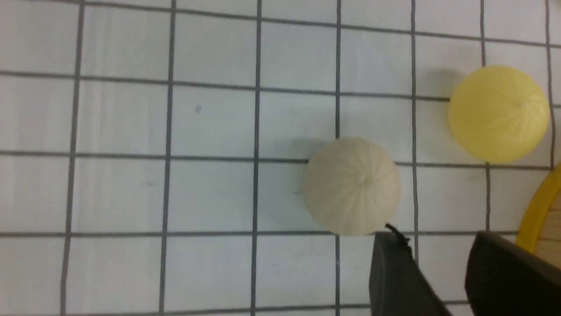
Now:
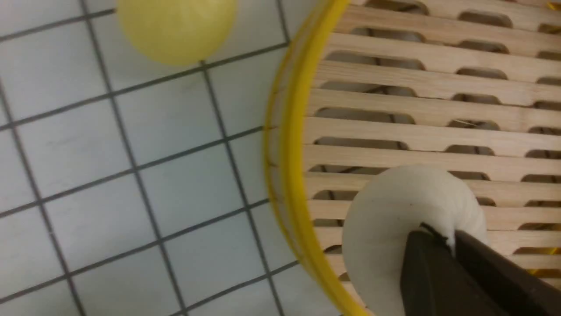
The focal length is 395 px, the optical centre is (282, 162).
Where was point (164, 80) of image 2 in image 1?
[455, 166]
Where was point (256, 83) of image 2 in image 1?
[524, 192]
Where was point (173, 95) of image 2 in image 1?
[458, 180]
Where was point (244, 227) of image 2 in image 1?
out of view
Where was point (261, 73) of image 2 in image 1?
[530, 185]
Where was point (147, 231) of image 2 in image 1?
hidden
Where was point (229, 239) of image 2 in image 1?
out of view
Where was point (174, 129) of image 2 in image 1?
[451, 208]
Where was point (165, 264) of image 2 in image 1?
out of view
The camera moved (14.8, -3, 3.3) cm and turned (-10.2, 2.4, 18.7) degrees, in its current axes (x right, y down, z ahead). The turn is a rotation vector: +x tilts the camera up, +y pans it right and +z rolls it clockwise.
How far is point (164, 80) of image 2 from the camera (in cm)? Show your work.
In image 1: (455, 166)
Lens distortion: small
With the camera's turn undone = (455, 166) rotated by (10.2, -2.4, -18.7) degrees = (421, 43)
Parallax in x = 421 - 164 = 257 px
Pixels from centre = 421 - 282 = 139 px
Depth = (focal length * move right - pixels from centre * move ahead) / parallax = (395 * 14.8 - 139 * 3.3) / 257 = (5846 - 458.7) / 257 = 5387.3 / 257 = 21.0 cm
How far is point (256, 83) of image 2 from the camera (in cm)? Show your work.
In image 1: (524, 192)
Lens distortion: small
With the camera's turn undone = (524, 192) rotated by (10.2, -2.4, -18.7) degrees = (492, 46)
Parallax in x = 492 - 256 = 236 px
Pixels from centre = 492 - 282 = 210 px
Depth = (focal length * move right - pixels from centre * move ahead) / parallax = (395 * 14.8 - 210 * 3.3) / 236 = (5846 - 693) / 236 = 5153 / 236 = 21.8 cm
